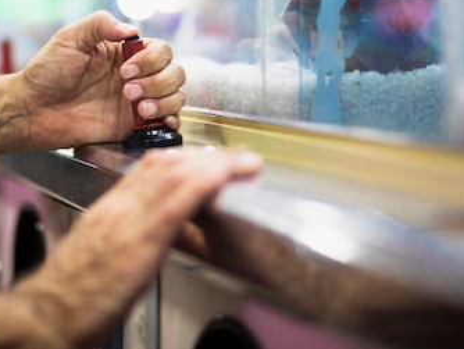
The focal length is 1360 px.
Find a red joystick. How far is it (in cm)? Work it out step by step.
Location: (142, 125)
Edges: (128, 38), (153, 146)
Size in pixels = sqrt((153 - 128)^2 + (146 - 38)^2) = 111 px
True size ≈ 9.7 cm
Depth = focal length * true size / size in pixels = 1360 * 9.7 / 111 = 118.8 cm
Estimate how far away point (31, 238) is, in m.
1.540
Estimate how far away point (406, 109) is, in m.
1.083
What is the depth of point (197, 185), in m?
0.940
